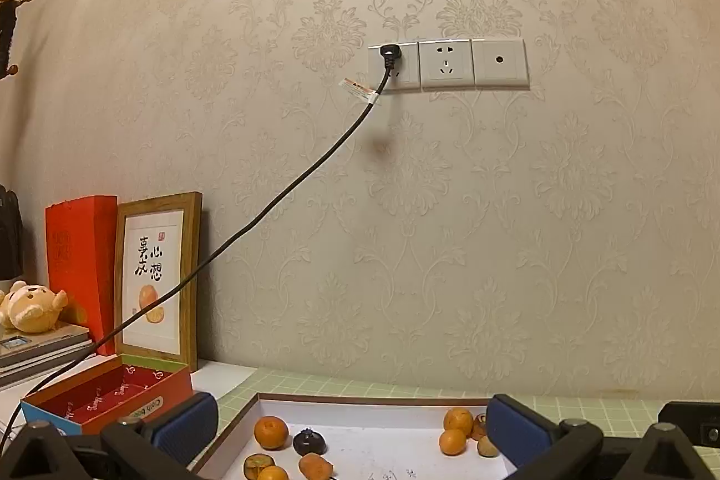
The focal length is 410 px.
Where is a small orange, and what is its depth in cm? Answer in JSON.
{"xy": [269, 429], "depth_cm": 49.0}
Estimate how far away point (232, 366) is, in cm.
80.2
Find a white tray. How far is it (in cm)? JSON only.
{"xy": [384, 451], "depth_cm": 48.9}
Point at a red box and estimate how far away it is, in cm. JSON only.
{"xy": [81, 228], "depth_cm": 80.2}
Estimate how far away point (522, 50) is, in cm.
53.9
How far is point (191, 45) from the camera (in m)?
0.741
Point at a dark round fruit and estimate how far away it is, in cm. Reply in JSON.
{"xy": [307, 441], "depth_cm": 48.2}
